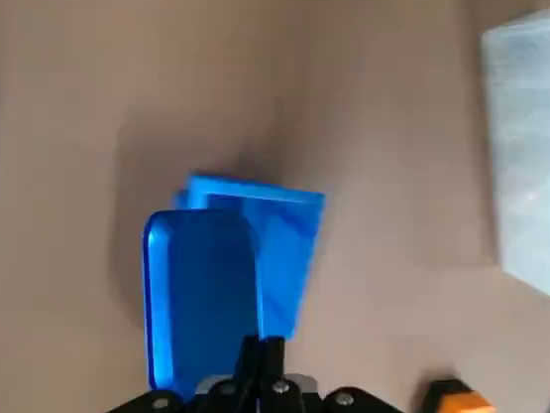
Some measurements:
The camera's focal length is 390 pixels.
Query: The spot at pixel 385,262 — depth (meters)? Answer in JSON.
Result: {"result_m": 0.469}
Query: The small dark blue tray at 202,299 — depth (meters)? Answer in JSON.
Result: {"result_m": 0.164}
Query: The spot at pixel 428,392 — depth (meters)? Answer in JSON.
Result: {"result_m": 0.570}
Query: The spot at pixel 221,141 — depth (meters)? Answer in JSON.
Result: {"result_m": 0.360}
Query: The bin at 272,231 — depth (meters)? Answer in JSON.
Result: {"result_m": 0.400}
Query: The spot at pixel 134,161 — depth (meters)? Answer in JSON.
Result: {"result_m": 0.339}
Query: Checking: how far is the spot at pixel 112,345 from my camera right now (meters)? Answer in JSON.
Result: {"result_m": 0.377}
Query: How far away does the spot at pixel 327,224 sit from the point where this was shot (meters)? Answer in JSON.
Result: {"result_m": 0.424}
